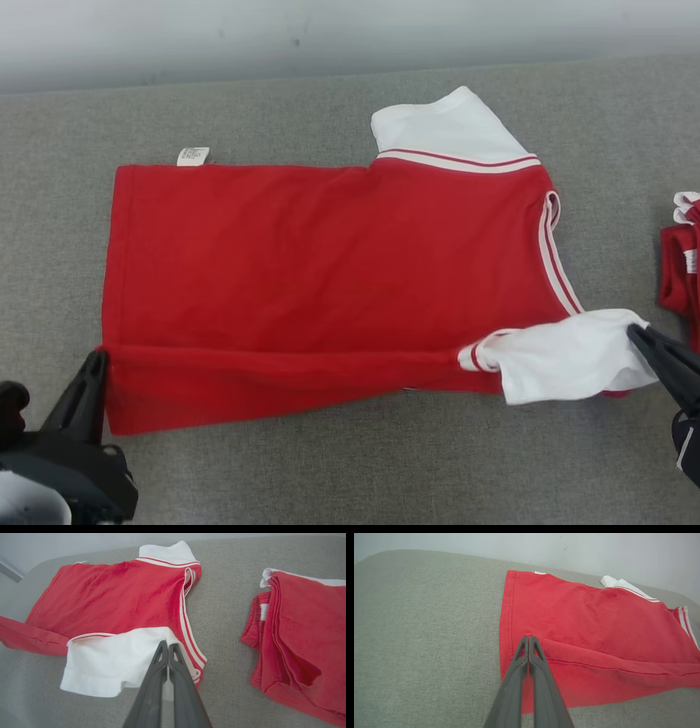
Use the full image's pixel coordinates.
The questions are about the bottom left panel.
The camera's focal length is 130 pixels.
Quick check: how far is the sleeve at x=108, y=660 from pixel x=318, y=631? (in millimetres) About 218 mm.
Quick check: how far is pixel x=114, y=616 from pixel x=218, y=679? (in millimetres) About 197 mm.
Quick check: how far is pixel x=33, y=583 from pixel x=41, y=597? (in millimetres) About 147 mm.
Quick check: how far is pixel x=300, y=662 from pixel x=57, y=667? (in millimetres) About 350 mm.
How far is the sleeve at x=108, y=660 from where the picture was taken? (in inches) About 4.9 in.
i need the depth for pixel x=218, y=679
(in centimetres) About 16.8 cm.
